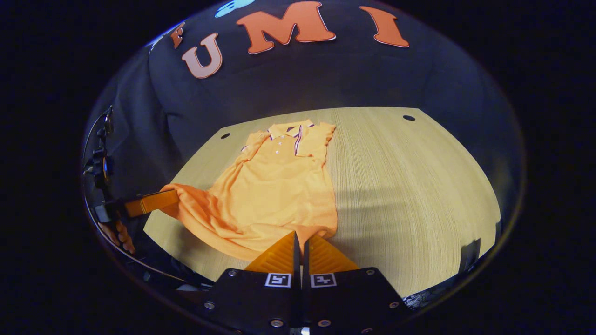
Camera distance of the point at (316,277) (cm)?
~6.5 cm
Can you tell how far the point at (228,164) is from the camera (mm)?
~428 mm
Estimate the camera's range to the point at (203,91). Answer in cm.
~54.6 cm
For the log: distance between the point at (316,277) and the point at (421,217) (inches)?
~9.2 in
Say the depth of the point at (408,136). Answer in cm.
~34.4 cm
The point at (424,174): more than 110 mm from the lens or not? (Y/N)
Y
